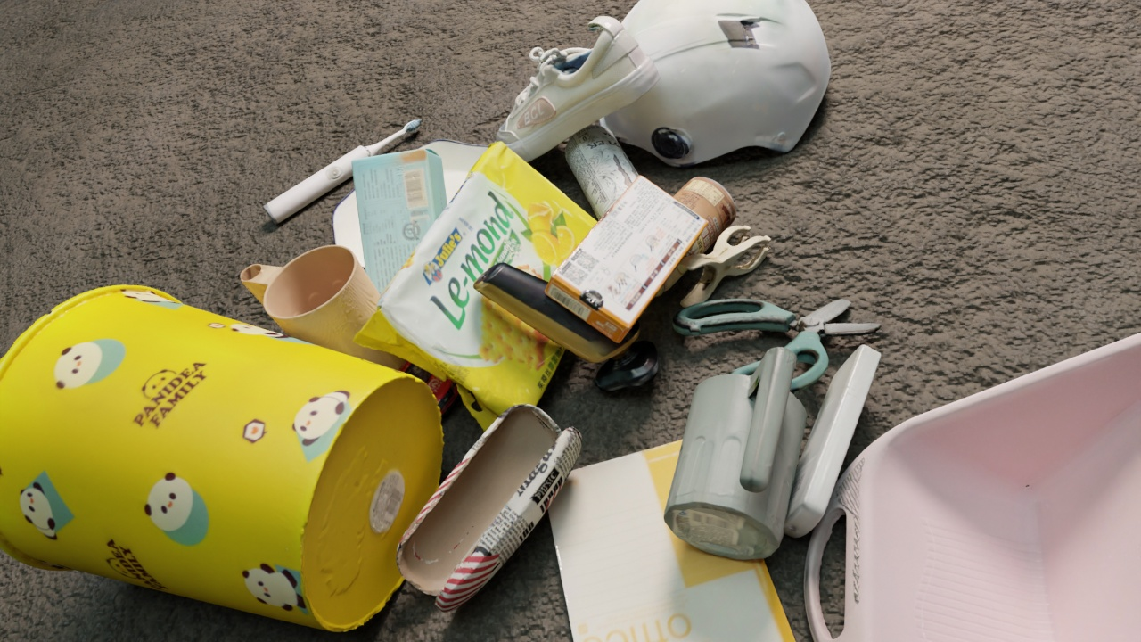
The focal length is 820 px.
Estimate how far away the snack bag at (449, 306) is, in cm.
72.7
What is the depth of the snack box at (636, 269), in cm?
68.4
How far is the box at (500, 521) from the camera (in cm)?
60.3
